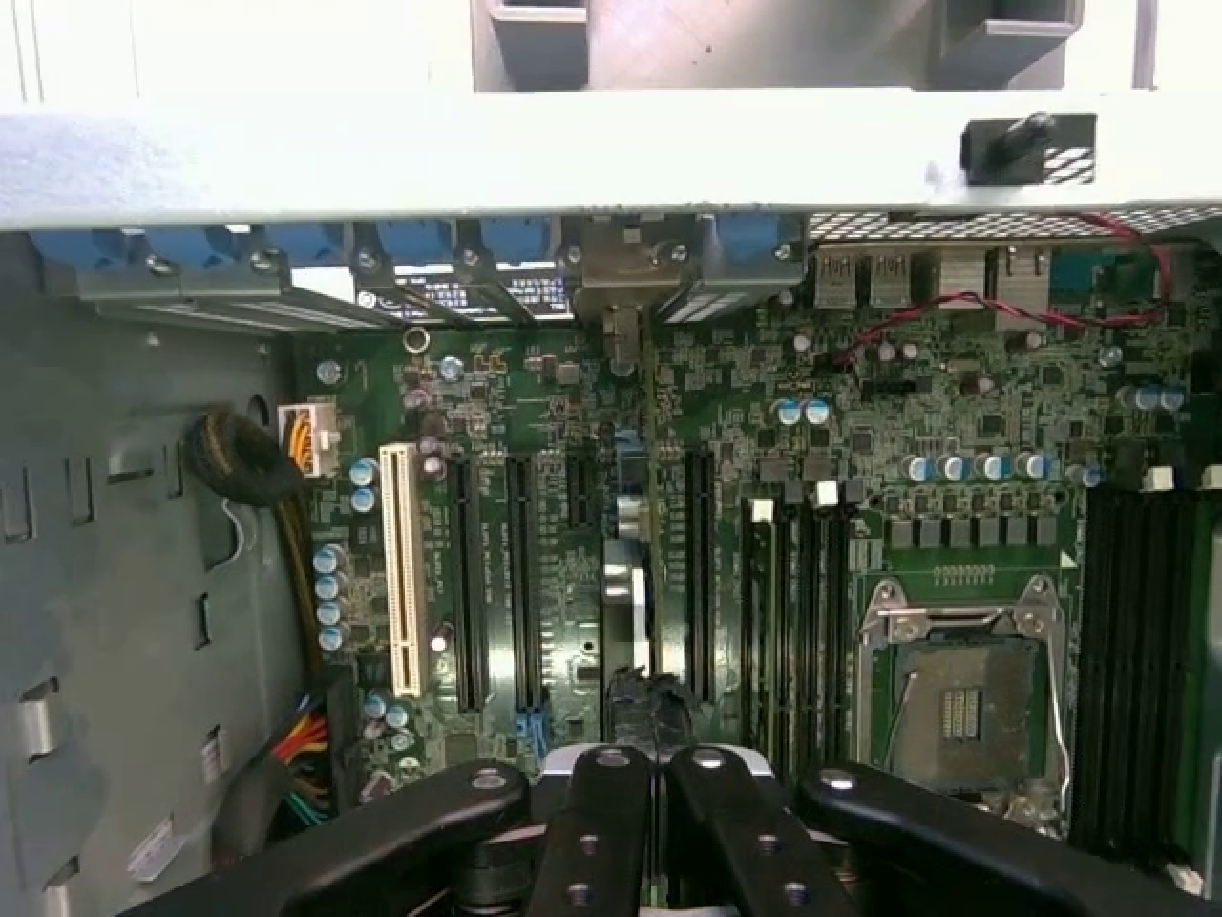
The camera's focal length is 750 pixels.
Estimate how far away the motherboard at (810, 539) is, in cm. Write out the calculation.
Physical size ≈ 28.8 cm
Edges: (311, 522), (1120, 550)
Size in pixels = √((1120 - 311)² + (550 - 522)²) = 809 px
Depth = focal length × physical size / size in pixels = 750 × 28.8 / 809 = 26.7 cm
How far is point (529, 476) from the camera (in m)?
0.26
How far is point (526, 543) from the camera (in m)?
0.26
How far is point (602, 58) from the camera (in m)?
0.26
